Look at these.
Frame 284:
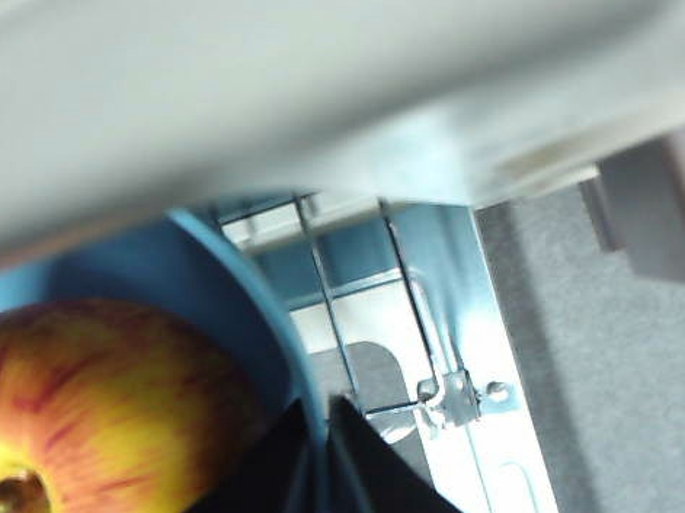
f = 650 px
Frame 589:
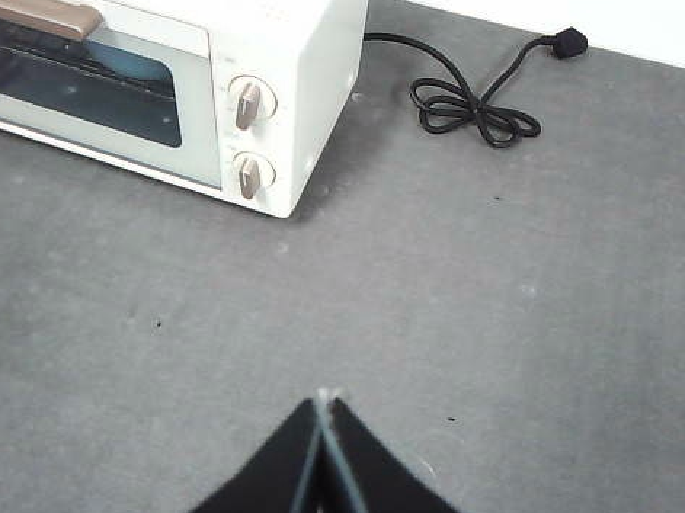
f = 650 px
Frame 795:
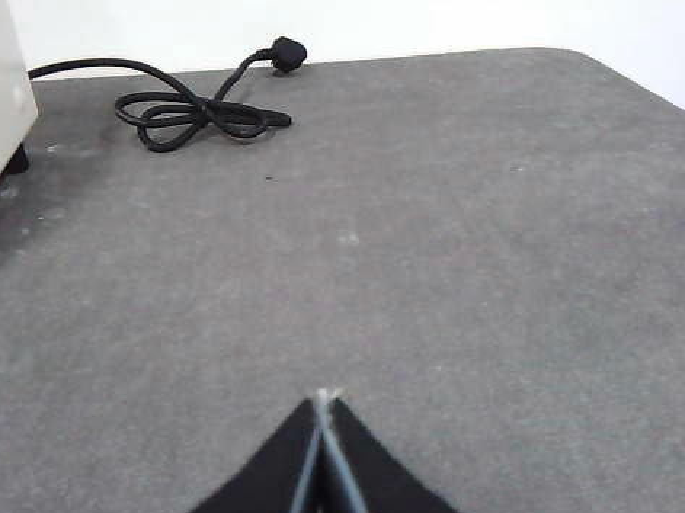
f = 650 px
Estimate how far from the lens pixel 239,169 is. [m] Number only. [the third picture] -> 0.508
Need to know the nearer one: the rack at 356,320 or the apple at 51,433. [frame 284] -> apple
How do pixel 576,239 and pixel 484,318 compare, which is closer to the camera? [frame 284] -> pixel 484,318
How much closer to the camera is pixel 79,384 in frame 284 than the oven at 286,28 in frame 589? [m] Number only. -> 0.330
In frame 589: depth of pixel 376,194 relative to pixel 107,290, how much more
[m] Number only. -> 0.104
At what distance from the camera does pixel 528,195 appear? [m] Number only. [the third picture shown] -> 0.466
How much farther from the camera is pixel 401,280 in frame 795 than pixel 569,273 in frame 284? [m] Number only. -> 0.152
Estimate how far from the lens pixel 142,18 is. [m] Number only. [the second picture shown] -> 0.453
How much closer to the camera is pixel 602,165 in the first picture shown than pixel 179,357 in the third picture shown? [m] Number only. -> 0.240
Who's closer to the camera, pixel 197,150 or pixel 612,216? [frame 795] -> pixel 612,216
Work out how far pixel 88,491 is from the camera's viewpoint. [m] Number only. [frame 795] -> 0.249
